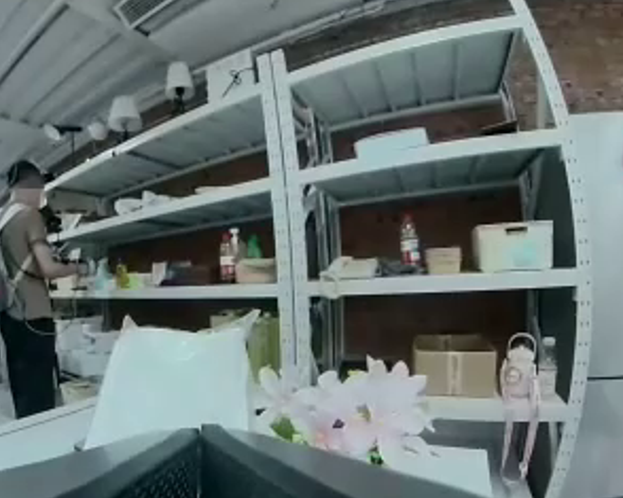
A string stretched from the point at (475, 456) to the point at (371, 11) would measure 206cm.
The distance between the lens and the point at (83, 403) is 56cm.
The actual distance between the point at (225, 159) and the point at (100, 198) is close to 127cm.
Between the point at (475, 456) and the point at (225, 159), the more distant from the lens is the point at (225, 159).
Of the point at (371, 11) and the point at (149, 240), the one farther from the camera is the point at (149, 240).
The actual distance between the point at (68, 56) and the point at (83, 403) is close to 261cm.
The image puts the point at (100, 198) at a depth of 232cm.
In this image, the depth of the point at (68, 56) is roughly 180cm.
